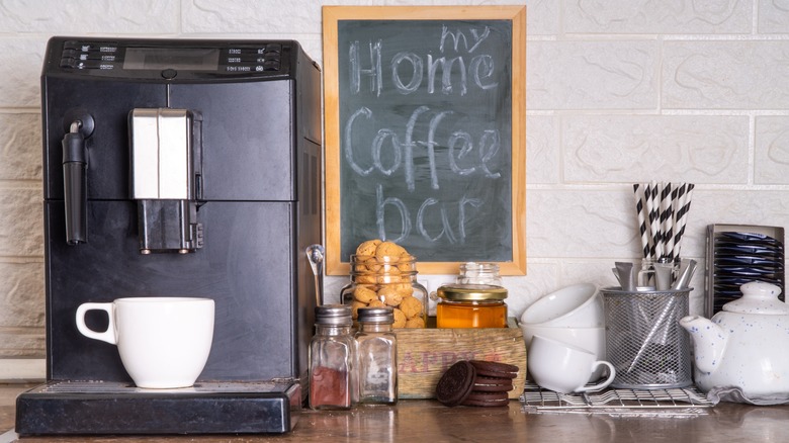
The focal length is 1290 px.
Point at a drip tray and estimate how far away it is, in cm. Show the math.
Pixel: (159, 409)
Endpoints: (17, 411), (300, 407)
Apparent size = √((300 − 17)² + (411 − 407)²) = 283 px
Real size ≈ 21.9 cm
Depth = focal length × real size ÷ apparent size = 1290 × 21.9 ÷ 283 = 99.8 cm
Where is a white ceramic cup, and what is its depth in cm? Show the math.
Pixel: (157, 337)
Endpoints: (77, 318), (209, 350)
Apparent size = √((209 − 77)² + (350 − 318)²) = 136 px
Real size ≈ 10.8 cm
Depth = focal length × real size ÷ apparent size = 1290 × 10.8 ÷ 136 = 102.4 cm
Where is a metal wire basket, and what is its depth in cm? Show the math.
Pixel: (647, 338)
Endpoints: (635, 291), (662, 388)
Apparent size = √((662 − 635)² + (388 − 291)²) = 101 px
Real size ≈ 9.0 cm
Depth = focal length × real size ÷ apparent size = 1290 × 9.0 ÷ 101 = 115.0 cm
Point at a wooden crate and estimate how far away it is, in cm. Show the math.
Pixel: (452, 349)
Endpoints: (398, 363), (525, 344)
Apparent size = √((525 − 398)² + (363 − 344)²) = 128 px
Real size ≈ 11.4 cm
Depth = focal length × real size ÷ apparent size = 1290 × 11.4 ÷ 128 = 114.9 cm
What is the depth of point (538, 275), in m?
1.290
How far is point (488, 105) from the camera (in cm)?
128.0
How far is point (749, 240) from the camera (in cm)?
123.7
